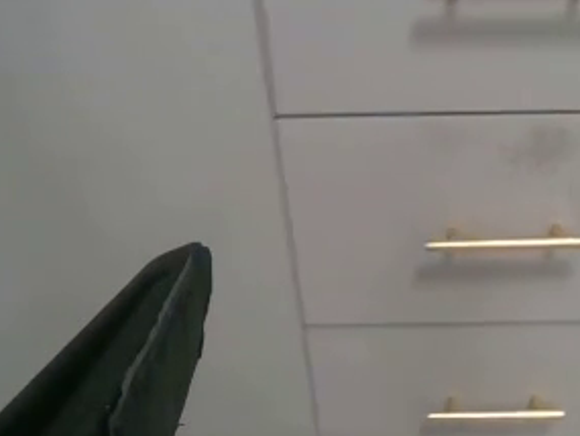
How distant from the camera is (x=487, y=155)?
54.7 cm

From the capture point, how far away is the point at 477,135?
0.54 metres

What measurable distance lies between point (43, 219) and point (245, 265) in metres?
0.18

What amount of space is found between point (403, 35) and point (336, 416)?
1.422 ft

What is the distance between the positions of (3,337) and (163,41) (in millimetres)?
381

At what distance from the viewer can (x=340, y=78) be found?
0.54 m

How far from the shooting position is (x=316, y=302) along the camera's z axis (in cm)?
65.5

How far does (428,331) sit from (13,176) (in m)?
0.40

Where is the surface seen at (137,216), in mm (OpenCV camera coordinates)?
(-132, 1, 634)

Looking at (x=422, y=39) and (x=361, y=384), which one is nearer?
(x=422, y=39)

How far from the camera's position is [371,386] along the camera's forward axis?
0.71 metres

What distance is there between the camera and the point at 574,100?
0.51m

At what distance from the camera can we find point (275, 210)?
1.993ft

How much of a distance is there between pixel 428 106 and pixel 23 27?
0.31 m

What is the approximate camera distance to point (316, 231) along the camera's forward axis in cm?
61.1

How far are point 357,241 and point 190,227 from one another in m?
0.15

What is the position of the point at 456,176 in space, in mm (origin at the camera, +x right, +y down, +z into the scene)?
(143, -36, 561)

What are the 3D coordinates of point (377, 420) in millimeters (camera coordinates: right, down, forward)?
(99, 232, 742)

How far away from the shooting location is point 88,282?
68.5 cm
